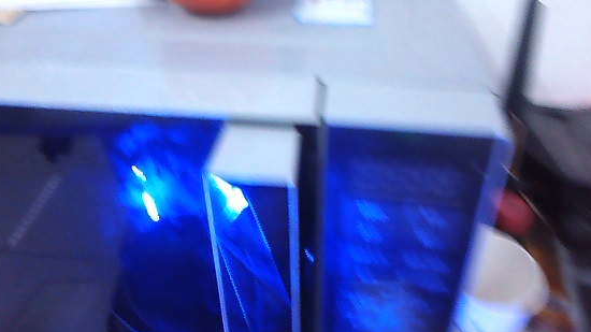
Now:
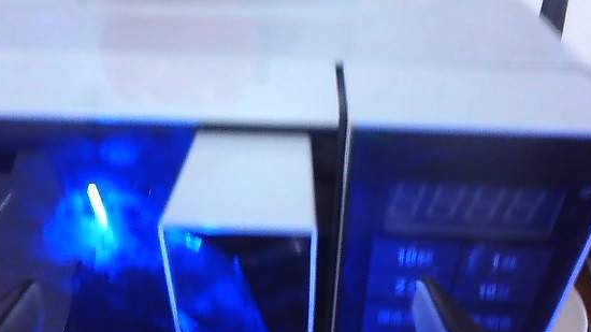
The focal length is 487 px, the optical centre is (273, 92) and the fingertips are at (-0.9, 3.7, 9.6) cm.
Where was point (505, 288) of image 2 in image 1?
[436, 238]
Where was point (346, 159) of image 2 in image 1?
[324, 145]
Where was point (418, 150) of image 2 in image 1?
[371, 142]
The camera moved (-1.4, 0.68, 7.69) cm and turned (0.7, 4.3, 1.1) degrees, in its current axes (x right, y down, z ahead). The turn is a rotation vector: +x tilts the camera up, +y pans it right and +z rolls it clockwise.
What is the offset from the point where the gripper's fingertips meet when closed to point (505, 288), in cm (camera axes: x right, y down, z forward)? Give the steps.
In image 1: (436, 238)
Lens distortion: small
Without the rotation = (436, 238) rotated by (-0.7, -4.3, -1.1) degrees = (400, 238)
Disparity in x = 400 − 505 = -105 px
Pixels from centre = 400 − 273 = 127 px
Depth = (focal length × move right − pixels from centre × move ahead) / disparity = (487 × (-1.4) − 127 × 7.69) / (-105) = (-681.8 − 976.63) / (-105) = -1658.43 / (-105) = 15.8 cm
Right of the camera = (x − centre x) × depth / focal length = (505 − 273) × 15.8 / 487 = 7.5 cm
Down from the camera = (y − centre y) × depth / focal length = (288 − 92) × 15.8 / 487 = 6.4 cm
Offset = (right, down, depth) − fingertips = (7.5, 6.4, 15.8) − (-0.9, 3.7, 9.6) = (8.4, 2.7, 6.2) cm
If I closed now, would that point be between the fingertips? no
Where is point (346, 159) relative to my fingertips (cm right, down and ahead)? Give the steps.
In image 1: (324, 145)
Lens distortion: small
Without the rotation = (324, 145) rotated by (-0.7, -4.3, -1.1) degrees = (288, 150)
Disparity in x = 288 − 346 = -58 px
Pixels from centre = 288 − 273 = 15 px
Depth = (focal length × move right − pixels from centre × move ahead) / disparity = (487 × (-1.4) − 15 × 7.69) / (-58) = (-681.8 − 115.35) / (-58) = -797.15 / (-58) = 13.7 cm
Right of the camera = (x − centre x) × depth / focal length = (346 − 273) × 13.7 / 487 = 2.1 cm
Down from the camera = (y − centre y) × depth / focal length = (159 − 92) × 13.7 / 487 = 1.9 cm
Offset = (right, down, depth) − fingertips = (2.1, 1.9, 13.7) − (-0.9, 3.7, 9.6) = (3.0, -1.8, 4.1) cm
If I closed now, would that point be between the fingertips? no
